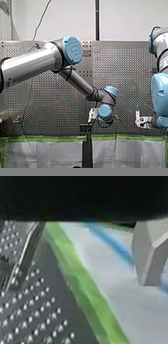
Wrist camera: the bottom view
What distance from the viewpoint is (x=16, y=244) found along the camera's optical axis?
568mm

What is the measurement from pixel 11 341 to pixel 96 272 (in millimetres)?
232

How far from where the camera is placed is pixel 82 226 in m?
0.742

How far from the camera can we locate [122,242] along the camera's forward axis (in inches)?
29.46

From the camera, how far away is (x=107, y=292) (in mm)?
552

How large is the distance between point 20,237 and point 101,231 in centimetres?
19.9

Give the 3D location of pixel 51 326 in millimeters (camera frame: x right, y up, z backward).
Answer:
(-33, -67, -430)

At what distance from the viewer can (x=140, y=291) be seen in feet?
2.000

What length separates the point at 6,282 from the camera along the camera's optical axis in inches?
10.00

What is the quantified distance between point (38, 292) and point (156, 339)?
14.3 centimetres

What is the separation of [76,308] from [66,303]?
12mm

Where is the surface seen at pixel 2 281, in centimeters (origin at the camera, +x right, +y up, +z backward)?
(-4.9, -1.3, -25.2)

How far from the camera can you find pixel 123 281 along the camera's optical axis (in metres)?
0.608

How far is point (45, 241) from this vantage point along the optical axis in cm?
61.8

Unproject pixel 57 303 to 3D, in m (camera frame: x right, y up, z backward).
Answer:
(-0.030, -0.048, -0.474)

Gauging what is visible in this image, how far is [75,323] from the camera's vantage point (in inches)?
17.78
